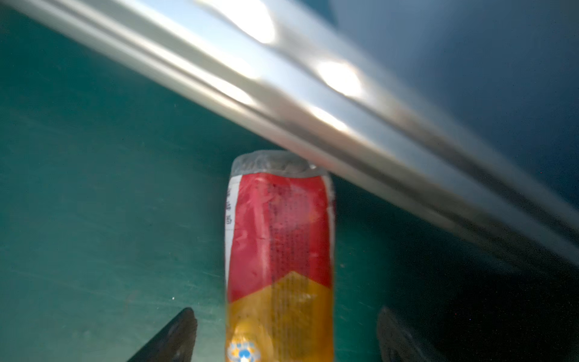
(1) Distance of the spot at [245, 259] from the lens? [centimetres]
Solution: 9.4 centimetres, roughly.
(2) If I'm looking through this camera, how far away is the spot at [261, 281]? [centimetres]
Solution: Around 9.1 centimetres.
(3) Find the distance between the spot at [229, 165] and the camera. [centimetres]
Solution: Somewhere near 14.5 centimetres.
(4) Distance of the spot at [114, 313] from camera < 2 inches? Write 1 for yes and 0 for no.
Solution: 0
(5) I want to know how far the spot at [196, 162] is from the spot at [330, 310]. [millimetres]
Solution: They're about 118 millimetres apart.
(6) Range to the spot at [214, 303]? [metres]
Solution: Its depth is about 0.133 metres.
